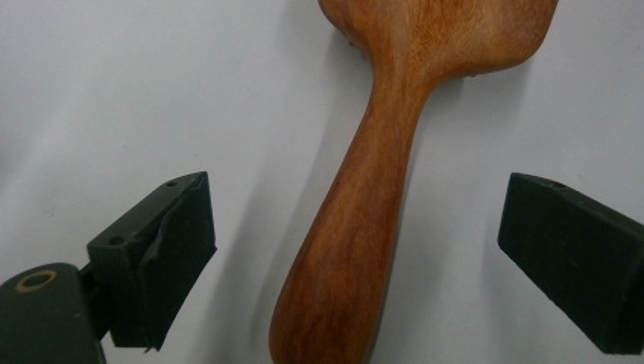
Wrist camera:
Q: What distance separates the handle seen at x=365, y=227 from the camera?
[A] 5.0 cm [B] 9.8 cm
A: [B] 9.8 cm
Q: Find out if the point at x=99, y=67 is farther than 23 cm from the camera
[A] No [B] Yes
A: [A] No
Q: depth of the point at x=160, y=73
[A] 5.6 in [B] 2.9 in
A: [A] 5.6 in
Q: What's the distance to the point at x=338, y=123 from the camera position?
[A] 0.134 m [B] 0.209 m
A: [A] 0.134 m
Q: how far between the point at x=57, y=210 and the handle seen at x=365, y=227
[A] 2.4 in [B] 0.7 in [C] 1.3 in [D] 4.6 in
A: [D] 4.6 in
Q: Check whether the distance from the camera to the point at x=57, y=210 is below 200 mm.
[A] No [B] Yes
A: [B] Yes
